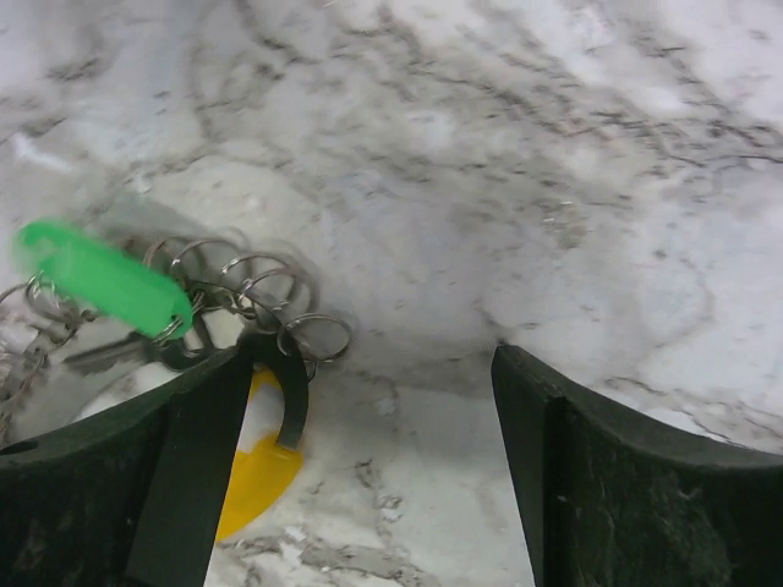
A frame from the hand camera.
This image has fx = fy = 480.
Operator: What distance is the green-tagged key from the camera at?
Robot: 126mm
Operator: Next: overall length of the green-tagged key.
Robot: 53mm
